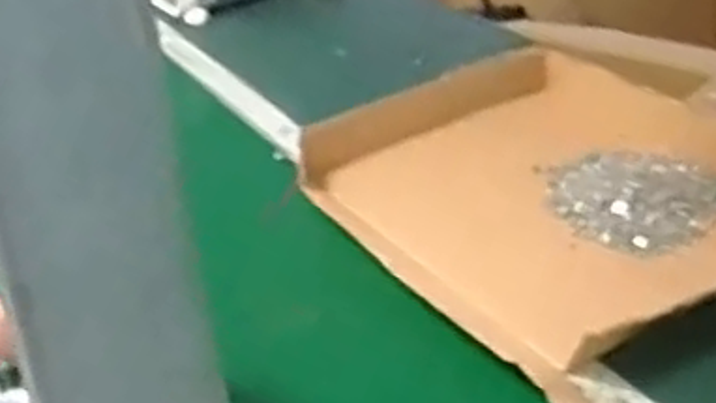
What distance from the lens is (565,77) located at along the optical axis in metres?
1.415

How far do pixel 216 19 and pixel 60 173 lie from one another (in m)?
1.787

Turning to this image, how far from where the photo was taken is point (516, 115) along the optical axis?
4.556 feet

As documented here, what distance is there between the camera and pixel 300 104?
1.634m

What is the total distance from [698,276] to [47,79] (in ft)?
3.115

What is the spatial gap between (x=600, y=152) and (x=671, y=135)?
84mm

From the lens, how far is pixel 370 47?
5.795 ft

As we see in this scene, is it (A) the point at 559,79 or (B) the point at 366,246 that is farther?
(A) the point at 559,79

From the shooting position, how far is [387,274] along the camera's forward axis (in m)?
1.081

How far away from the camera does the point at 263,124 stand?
1.484 metres

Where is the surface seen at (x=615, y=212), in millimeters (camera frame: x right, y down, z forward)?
(265, 12, 1143)

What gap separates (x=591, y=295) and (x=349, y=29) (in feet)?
2.965

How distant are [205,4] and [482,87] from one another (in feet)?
2.280

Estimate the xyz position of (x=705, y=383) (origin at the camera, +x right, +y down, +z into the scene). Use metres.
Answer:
(0.292, 0.153, 0.932)

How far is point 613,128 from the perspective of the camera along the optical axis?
1324 mm

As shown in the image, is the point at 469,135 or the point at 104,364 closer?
the point at 104,364

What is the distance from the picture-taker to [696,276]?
3.397 feet

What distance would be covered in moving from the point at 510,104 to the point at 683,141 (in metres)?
0.257

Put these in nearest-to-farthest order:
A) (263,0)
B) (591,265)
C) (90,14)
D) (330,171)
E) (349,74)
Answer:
(90,14) < (591,265) < (330,171) < (349,74) < (263,0)

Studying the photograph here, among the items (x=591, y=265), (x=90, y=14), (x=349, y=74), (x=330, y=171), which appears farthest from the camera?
(x=349, y=74)

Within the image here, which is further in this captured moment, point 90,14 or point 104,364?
point 104,364

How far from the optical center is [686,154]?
48.15 inches

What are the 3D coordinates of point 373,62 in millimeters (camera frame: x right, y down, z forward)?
(25, -213, 1716)
